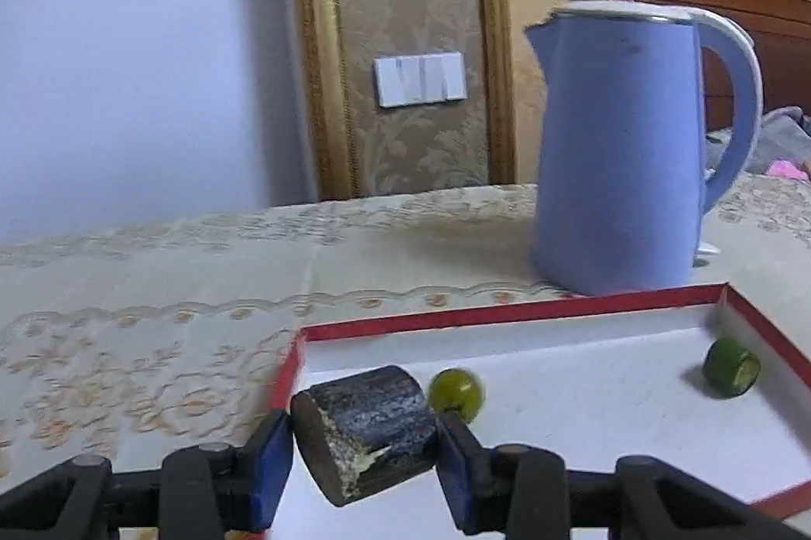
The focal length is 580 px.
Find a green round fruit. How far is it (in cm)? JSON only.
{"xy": [455, 388], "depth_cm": 30.5}
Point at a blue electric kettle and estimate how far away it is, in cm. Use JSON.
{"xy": [623, 196], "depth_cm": 40.9}
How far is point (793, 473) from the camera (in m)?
0.243
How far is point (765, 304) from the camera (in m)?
0.394
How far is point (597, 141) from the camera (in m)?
0.405
